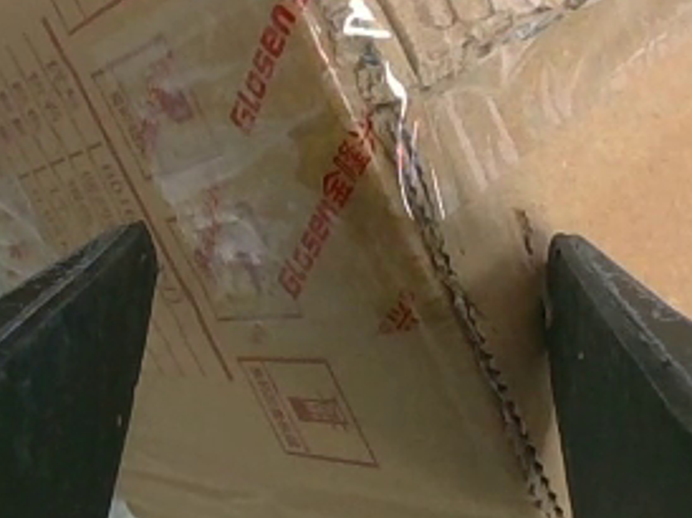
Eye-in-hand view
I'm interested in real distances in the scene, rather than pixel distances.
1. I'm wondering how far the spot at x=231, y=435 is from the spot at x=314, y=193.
8.3 cm.
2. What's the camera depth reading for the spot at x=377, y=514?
17.6 cm.
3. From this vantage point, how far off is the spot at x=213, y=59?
14.0 cm.
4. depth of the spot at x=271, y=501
21.0 cm.
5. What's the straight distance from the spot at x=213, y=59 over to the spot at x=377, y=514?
8.4 cm.
